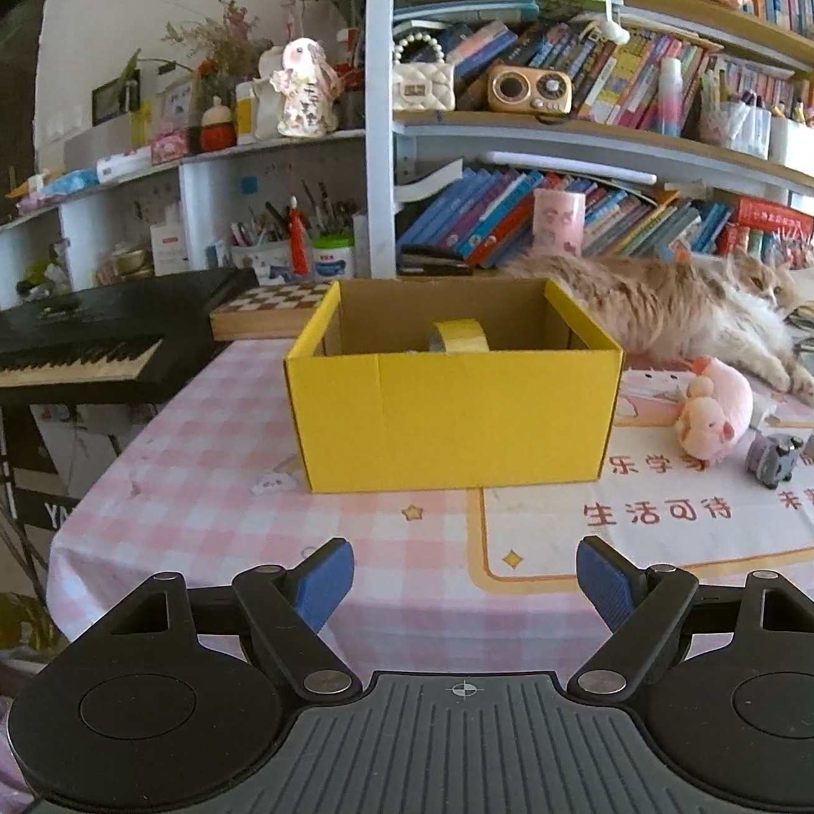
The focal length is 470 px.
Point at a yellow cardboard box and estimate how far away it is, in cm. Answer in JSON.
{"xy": [458, 419], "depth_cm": 32.7}
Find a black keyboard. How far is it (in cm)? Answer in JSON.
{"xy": [69, 350], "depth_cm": 58.4}
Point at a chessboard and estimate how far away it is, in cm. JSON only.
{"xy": [264, 309], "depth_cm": 61.0}
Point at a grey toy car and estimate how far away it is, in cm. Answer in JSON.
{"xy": [771, 456], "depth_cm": 35.2}
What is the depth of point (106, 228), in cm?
83.7
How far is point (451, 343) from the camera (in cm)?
42.7
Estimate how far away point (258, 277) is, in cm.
83.4
